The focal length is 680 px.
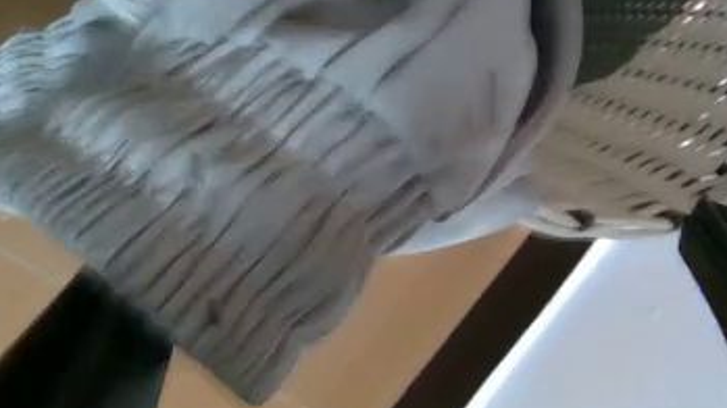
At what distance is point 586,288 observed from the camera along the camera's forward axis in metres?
0.822

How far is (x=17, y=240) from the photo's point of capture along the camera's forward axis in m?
0.581

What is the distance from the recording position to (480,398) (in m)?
0.837

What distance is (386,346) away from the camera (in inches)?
31.97

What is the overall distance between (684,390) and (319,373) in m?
0.401

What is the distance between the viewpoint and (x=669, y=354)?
713mm

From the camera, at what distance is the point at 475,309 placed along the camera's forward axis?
862 mm

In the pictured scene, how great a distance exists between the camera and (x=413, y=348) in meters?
0.835

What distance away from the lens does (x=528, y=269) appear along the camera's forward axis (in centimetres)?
86.1

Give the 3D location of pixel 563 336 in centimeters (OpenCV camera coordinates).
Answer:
(24.7, 16.3, 81.1)

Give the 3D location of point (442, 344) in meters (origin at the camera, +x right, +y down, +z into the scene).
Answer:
(0.104, 0.182, 0.858)

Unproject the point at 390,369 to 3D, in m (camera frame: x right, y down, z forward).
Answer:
(0.036, 0.206, 0.828)

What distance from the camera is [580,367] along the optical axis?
0.777m
